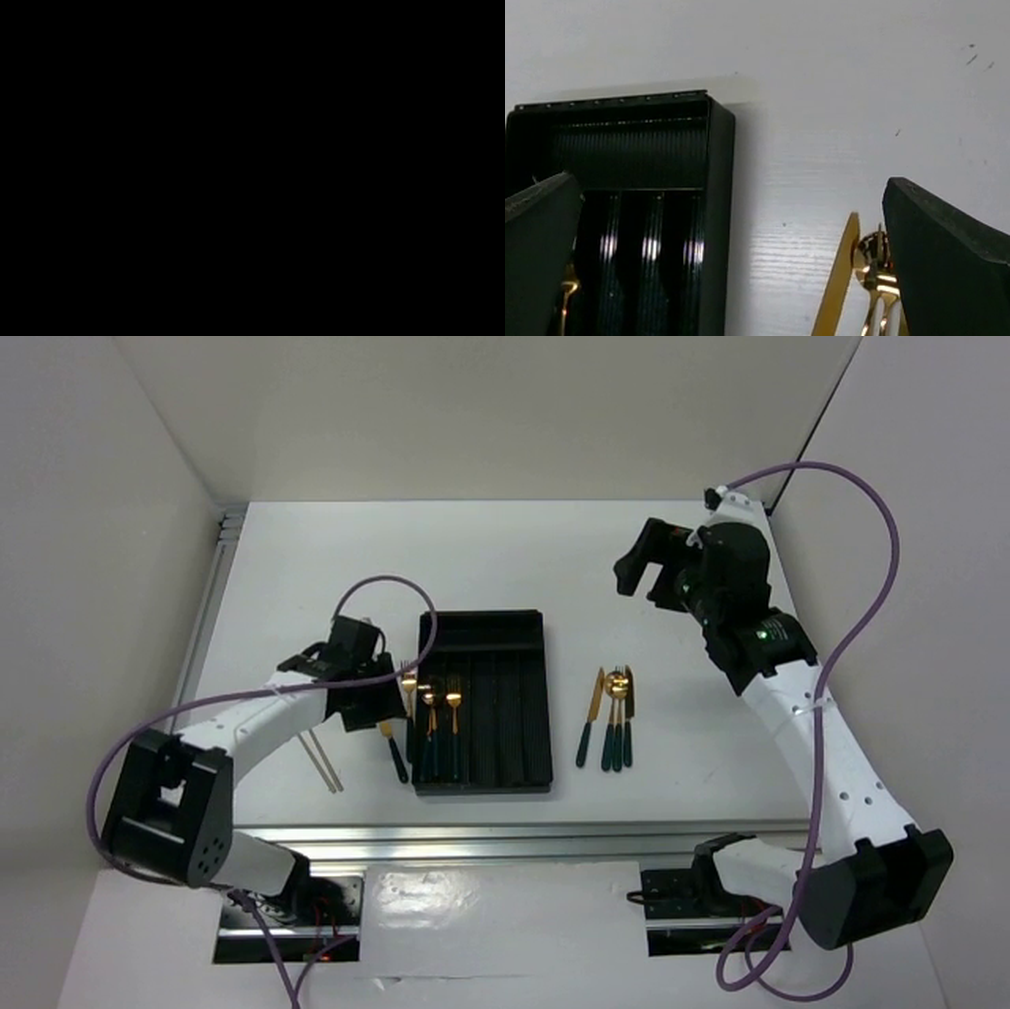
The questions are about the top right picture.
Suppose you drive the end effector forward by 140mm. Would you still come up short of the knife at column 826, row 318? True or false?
false
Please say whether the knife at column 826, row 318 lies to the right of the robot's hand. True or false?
true
